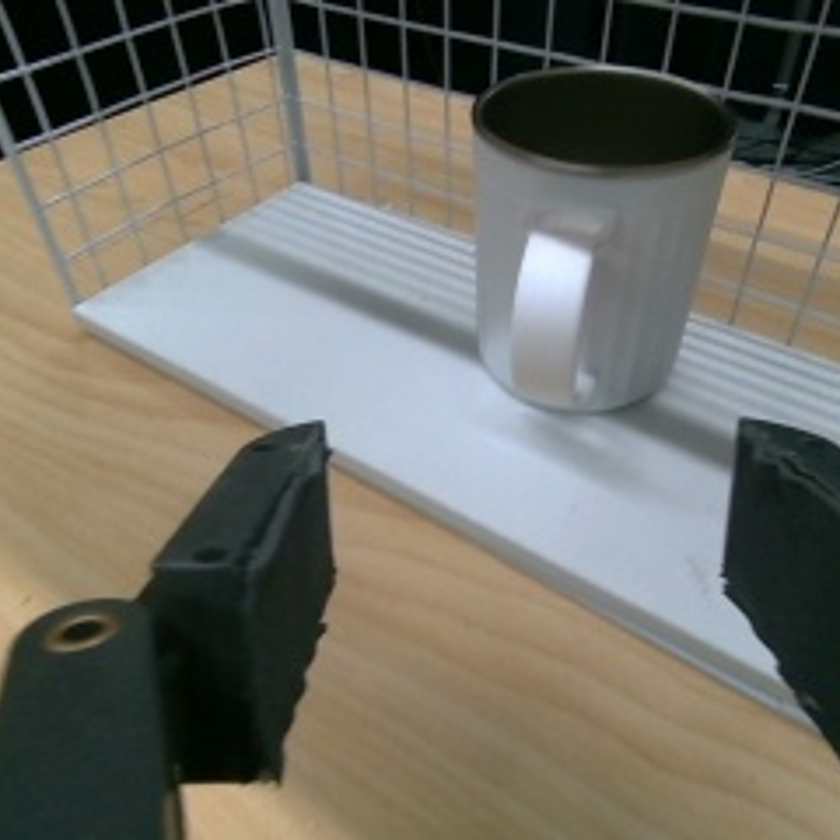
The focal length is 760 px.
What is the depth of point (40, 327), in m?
0.36
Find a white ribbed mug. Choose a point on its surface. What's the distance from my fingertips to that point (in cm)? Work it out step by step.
Where the fingertips would meet: at (527, 463), depth ≈ 11.2 cm
White ribbed mug: at (596, 239), depth ≈ 22.2 cm
Forward = object depth - fingertip depth = 22.2 - 11.2 = 11.0 cm
Right of the fingertips ≈ 2.9 cm
Down from the fingertips ≈ -5.9 cm
Total distance = sqrt(forward^2 + right^2 + down^2) = sqrt(11.0^2 + 2.9^2 + (-5.9)^2) = 12.8 cm
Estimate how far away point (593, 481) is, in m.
0.27
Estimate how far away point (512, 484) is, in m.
0.27
